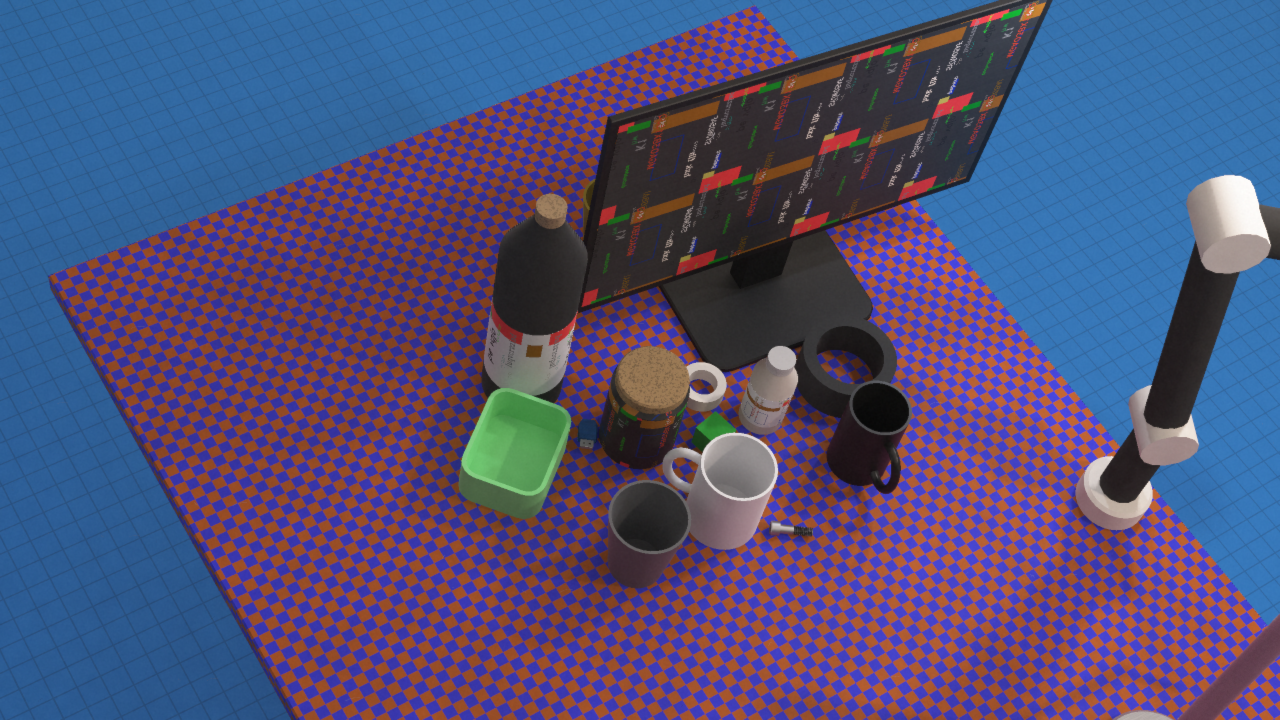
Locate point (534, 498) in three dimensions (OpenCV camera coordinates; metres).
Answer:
(-0.108, 0.141, 1.949)

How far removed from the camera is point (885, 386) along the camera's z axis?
2.011 meters

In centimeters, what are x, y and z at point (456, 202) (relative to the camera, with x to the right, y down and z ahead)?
(-21.0, -18.1, 219.2)

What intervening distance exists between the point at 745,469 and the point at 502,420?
0.265m

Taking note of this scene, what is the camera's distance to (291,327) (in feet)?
6.785

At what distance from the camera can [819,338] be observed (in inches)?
82.74

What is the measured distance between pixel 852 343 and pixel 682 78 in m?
0.428

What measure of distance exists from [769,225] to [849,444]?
0.252m

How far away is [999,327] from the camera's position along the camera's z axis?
220.6 centimetres

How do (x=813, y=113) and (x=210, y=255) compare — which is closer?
(x=813, y=113)

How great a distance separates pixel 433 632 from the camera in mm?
1897

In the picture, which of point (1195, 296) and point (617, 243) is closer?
point (1195, 296)

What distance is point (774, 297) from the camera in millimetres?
2171

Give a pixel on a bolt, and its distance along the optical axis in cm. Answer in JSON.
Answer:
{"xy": [788, 529], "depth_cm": 200.6}

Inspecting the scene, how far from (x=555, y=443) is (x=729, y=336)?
243 millimetres

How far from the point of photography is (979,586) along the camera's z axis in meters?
2.015

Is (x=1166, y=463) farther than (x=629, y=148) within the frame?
Yes

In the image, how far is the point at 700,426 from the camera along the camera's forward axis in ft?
6.684
